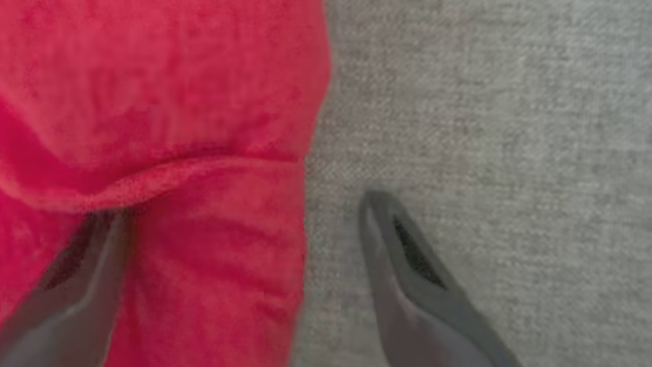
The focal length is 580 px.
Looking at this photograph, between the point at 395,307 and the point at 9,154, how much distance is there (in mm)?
76

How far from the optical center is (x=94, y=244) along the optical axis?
3.65 inches

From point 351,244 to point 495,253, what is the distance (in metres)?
0.024

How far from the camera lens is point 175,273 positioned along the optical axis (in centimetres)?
10.4

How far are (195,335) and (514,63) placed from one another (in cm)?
7.3

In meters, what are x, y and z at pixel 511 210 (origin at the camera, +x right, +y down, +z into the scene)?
(0.031, 0.005, 0.100)

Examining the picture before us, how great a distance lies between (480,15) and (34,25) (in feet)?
0.260

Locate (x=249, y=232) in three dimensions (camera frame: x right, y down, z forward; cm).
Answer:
(-1.4, 0.9, 10.4)

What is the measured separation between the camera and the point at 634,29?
0.326 ft

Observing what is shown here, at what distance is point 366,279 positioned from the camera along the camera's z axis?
103 millimetres

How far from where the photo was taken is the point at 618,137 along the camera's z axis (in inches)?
3.90

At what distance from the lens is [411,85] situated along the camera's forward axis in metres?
0.102

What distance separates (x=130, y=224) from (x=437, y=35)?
66mm

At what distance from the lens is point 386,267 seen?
89mm

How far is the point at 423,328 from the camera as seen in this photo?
7.9 cm

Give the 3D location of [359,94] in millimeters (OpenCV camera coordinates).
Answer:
(6, -16, 102)

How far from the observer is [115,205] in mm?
103

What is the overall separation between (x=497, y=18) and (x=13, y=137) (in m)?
0.090
